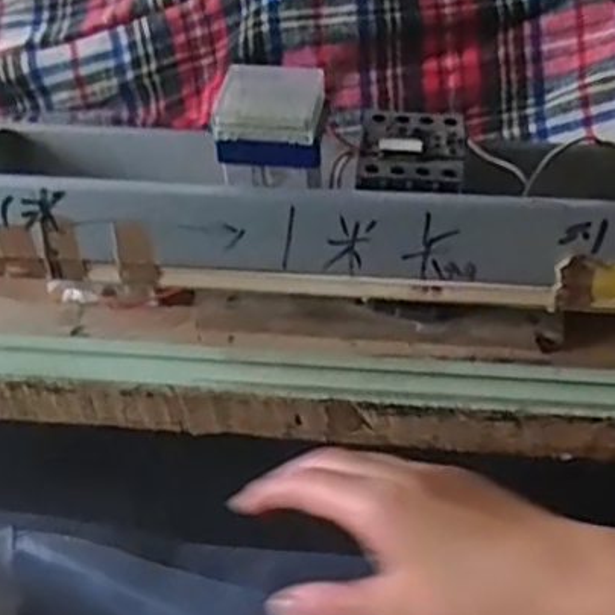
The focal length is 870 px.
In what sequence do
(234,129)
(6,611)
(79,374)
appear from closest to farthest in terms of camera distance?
1. (6,611)
2. (234,129)
3. (79,374)

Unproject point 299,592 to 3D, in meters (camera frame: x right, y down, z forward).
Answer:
(-0.003, 0.120, 0.363)

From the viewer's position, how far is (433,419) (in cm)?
47.1

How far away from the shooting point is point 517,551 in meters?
0.321

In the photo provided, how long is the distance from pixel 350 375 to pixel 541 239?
129mm

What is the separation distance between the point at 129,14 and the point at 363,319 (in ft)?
0.964

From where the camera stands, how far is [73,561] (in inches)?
15.55

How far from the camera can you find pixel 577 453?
1.552 feet

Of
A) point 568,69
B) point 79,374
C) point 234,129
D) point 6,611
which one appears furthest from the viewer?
point 568,69

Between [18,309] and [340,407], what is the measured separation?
0.695 ft

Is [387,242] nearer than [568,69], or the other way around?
[387,242]

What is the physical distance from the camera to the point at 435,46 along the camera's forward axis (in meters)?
0.595

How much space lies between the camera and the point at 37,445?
19.91 inches

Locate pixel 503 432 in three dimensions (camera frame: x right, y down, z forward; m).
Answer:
(0.107, 0.068, 0.468)

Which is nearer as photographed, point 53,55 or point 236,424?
point 236,424

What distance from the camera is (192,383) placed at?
48.0cm

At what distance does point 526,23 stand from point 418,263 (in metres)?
0.263

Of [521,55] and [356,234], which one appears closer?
[356,234]

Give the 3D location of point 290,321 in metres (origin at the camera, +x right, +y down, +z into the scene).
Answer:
(-0.010, 0.008, 0.505)

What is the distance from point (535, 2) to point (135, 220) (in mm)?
330

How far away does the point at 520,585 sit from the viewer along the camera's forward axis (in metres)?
0.318

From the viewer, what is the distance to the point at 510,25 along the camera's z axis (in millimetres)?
596

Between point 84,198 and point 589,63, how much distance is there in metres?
0.345
